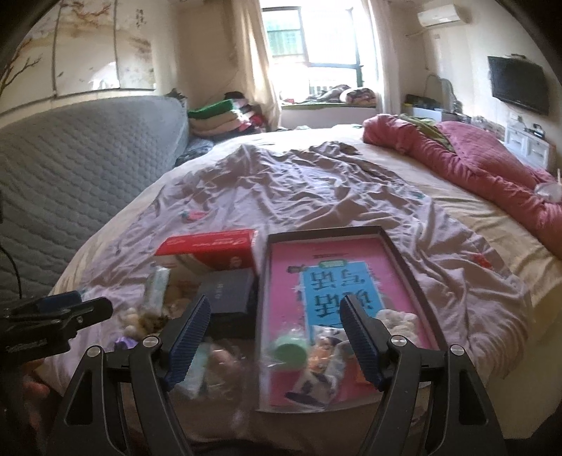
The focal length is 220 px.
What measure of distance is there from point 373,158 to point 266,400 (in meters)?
0.94

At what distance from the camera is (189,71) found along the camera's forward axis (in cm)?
195.1

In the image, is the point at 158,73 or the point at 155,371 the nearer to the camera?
the point at 155,371

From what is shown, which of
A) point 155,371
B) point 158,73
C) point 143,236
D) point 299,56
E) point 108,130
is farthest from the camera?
point 299,56

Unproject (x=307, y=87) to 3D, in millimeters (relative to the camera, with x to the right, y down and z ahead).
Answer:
(485, -2428, 2794)

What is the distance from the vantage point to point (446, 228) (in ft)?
1.20

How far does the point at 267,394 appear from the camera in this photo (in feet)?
0.62

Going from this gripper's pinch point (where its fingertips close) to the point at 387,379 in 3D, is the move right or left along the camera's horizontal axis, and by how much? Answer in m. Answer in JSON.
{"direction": "right", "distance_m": 0.037}

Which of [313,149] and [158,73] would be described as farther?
[158,73]

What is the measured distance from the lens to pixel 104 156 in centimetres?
65.8

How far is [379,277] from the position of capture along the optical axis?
1.024 ft

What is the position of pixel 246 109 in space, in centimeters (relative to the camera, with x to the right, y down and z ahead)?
(-34.2, -145.8, 208.3)

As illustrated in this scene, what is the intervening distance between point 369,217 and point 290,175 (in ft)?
1.14

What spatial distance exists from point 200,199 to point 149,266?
0.992 ft

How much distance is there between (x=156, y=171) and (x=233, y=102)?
1015mm

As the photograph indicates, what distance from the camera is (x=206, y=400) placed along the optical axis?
190 millimetres

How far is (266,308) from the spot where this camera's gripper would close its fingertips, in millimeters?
167

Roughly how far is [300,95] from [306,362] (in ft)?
11.86

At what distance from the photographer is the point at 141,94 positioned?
45.31 inches

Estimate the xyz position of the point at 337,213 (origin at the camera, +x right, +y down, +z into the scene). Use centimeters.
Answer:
(13.2, -6.0, 45.9)

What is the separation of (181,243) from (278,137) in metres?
1.29

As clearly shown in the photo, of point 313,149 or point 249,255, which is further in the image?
point 313,149

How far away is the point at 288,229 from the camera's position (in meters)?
0.44

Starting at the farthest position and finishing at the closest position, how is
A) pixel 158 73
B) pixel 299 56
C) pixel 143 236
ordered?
pixel 299 56
pixel 158 73
pixel 143 236

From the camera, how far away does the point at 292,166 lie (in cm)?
80.4

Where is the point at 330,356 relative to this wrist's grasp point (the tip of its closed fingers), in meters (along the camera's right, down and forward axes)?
(0.056, 0.086, 0.073)

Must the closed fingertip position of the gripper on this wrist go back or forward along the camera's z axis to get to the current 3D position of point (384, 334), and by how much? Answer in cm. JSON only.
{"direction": "back", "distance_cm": 5.4}
